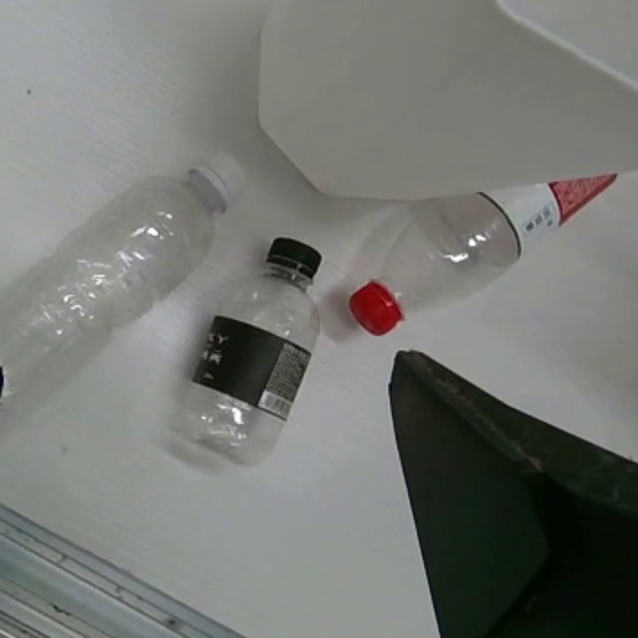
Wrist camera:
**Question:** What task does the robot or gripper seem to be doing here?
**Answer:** Picking up plastic bottles

**Question:** With respect to the gripper, is the black-label bottle at (250, 362) located on the left or on the right? Return JSON.
**Answer:** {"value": "right"}

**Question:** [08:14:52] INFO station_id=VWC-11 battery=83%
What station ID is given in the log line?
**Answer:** VWC-11

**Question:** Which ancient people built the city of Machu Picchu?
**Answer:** The Inca built Machu Picchu in the 15th century.

**Question:** find the forward offset of the black-label bottle at (250, 362) from the fingertips along the approach axis
Report lengths in inches. Return JSON.
**Answer:** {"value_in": 5.4}

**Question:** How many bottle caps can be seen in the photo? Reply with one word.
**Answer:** Three

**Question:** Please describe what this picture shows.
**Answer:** Clear plastic bottles lie on a white surface, with a large pale object at the top and a dark green object at the lower right.

